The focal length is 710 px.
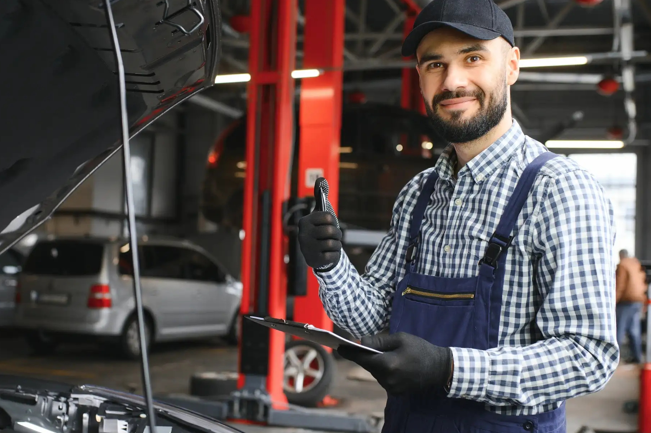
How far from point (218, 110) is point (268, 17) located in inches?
414

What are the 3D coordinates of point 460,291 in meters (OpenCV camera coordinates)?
(0.27, 0.15, 1.44)

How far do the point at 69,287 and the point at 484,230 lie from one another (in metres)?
6.75

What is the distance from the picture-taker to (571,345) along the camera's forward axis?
130 cm

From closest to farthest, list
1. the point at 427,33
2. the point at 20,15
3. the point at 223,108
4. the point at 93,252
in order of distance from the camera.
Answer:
1. the point at 20,15
2. the point at 427,33
3. the point at 93,252
4. the point at 223,108

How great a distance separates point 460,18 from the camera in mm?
1458

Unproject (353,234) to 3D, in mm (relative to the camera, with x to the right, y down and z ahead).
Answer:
(297, 197, 7553)

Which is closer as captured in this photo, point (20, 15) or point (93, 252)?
point (20, 15)

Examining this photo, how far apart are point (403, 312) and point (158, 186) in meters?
16.7

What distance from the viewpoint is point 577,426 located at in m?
5.84

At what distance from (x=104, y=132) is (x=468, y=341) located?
92 centimetres

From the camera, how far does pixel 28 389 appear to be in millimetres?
1949

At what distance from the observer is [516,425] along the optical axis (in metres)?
1.35

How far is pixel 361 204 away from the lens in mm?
8214

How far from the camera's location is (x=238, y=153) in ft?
30.0

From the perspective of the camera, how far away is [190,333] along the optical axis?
348 inches

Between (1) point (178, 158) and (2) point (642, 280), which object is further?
(1) point (178, 158)

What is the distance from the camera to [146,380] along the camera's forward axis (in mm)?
973

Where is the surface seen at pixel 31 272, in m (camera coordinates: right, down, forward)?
(-3.22, 0.61, 7.63)

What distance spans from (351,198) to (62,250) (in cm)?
330

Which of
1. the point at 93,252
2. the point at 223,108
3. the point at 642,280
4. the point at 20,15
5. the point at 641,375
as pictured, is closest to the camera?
the point at 20,15

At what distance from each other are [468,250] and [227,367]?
682cm

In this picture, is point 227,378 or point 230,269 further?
point 230,269
